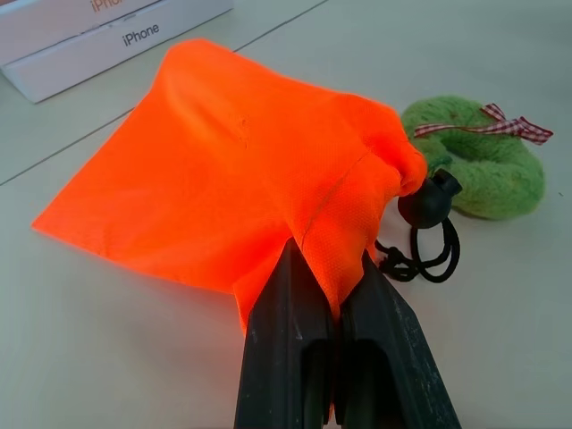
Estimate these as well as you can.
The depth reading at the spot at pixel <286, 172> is 8.6 centimetres.
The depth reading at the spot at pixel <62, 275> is 15.8 centimetres.
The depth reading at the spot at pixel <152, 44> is 28.3 centimetres.
